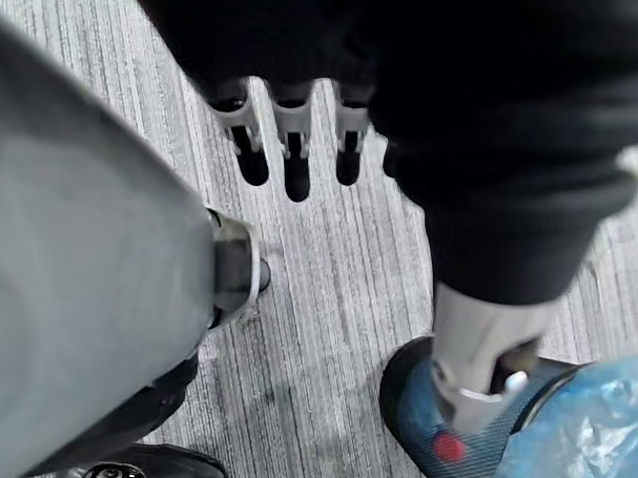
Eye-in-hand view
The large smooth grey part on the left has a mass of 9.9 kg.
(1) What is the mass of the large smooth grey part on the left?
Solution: Its mass is 9.9 kg.
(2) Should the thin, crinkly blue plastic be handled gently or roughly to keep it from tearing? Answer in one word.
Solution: Gently
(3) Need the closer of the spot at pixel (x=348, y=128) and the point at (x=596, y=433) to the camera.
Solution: For the spot at pixel (x=348, y=128) versus the point at (x=596, y=433), closer to the camera is the spot at pixel (x=348, y=128).
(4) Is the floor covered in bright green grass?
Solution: No, it isn't.
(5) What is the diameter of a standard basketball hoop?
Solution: About 46 cm (18 inches)
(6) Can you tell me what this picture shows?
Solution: It looks down past black and grey robot parts at a streaky grey floor, with a dark blue shoe-like item and crinkled blue plastic at the lower right.
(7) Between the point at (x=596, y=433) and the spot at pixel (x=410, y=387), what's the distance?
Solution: distance from the point at (x=596, y=433) to the spot at pixel (x=410, y=387) is roughly 212 millimeters
